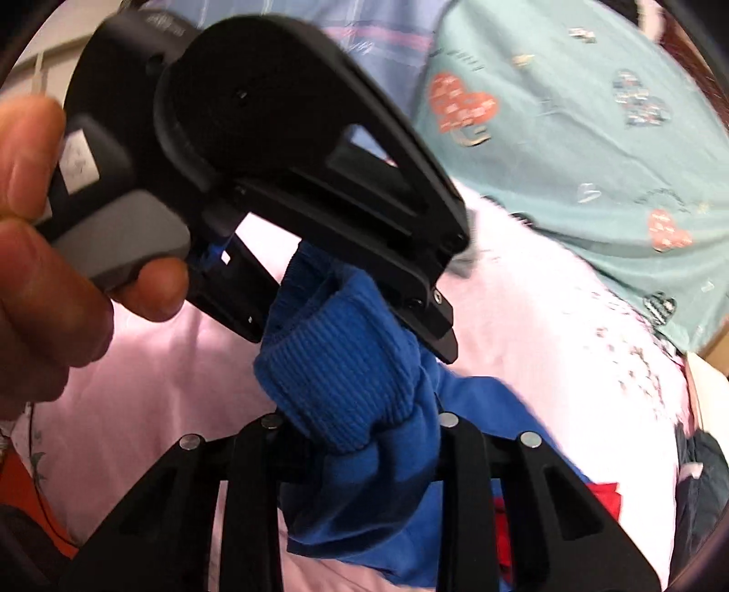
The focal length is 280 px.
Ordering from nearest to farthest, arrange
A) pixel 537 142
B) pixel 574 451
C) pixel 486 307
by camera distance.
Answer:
pixel 574 451 → pixel 486 307 → pixel 537 142

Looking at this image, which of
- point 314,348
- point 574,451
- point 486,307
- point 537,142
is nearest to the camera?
point 314,348

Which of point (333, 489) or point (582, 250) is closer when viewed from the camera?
point (333, 489)

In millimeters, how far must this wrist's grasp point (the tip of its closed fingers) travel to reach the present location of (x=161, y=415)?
163

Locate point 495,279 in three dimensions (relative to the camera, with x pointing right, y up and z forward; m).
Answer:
(0.207, 0.028, 0.396)

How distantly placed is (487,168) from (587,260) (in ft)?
1.01

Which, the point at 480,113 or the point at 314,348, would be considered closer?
the point at 314,348

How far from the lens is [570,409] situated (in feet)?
0.85

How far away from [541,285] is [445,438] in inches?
18.11

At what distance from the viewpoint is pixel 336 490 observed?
0.07 metres

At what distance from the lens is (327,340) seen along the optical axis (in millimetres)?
66

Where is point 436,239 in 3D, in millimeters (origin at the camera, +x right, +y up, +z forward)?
(21, 16, 73)

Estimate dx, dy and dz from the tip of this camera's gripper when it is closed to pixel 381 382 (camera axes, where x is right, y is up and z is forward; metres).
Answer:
(0.004, 0.015, -0.061)

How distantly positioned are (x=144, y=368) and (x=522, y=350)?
0.41 metres

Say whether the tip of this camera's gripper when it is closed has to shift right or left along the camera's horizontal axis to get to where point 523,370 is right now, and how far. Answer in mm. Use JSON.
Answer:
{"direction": "right", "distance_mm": 194}

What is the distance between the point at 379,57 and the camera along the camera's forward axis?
1.405 feet

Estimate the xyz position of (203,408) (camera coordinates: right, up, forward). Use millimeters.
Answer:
(-120, -85, 180)

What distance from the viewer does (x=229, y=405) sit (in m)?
0.19

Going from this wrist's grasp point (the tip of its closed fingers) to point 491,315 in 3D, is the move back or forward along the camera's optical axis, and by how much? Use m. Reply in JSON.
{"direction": "forward", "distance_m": 0.213}

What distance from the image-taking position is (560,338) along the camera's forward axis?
34.6 centimetres

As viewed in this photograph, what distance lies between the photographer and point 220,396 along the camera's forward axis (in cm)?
19.2

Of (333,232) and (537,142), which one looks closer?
(333,232)

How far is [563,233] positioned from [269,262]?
0.57 m

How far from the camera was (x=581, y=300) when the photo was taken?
0.43 meters

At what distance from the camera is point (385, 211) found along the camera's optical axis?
0.07 meters

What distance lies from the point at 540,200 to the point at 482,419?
0.50 m
